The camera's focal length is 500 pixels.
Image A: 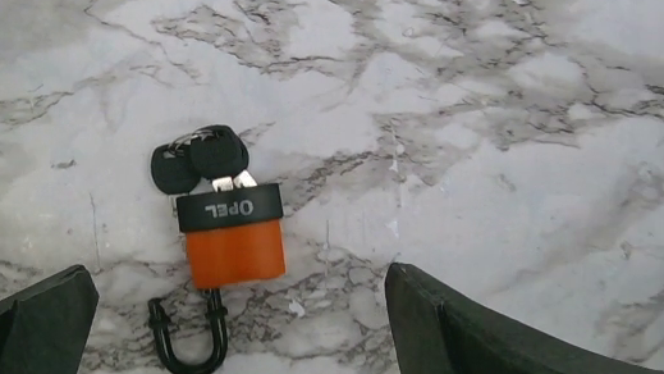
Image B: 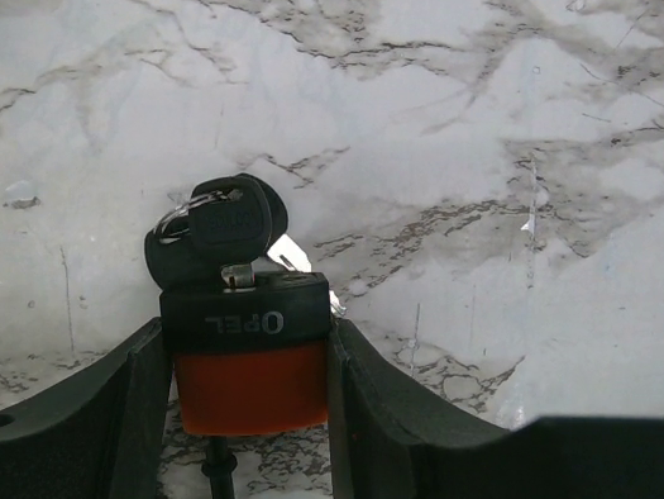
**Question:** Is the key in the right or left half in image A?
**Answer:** left

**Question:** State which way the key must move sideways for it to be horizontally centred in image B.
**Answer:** right

